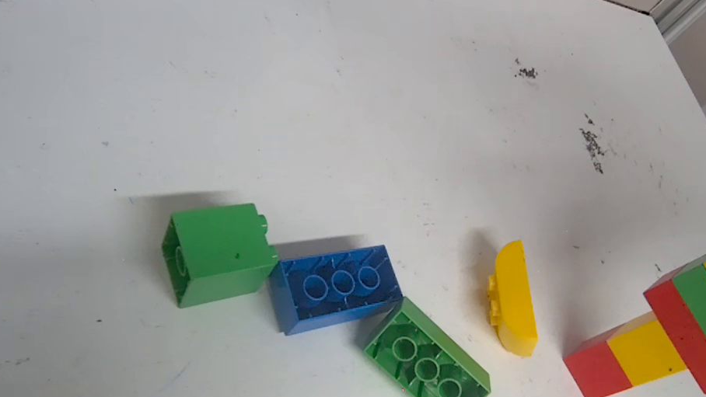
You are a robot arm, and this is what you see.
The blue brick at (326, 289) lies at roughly 26.4 cm from the camera.
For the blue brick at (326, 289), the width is 3.6 cm.
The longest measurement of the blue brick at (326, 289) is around 6.9 cm.
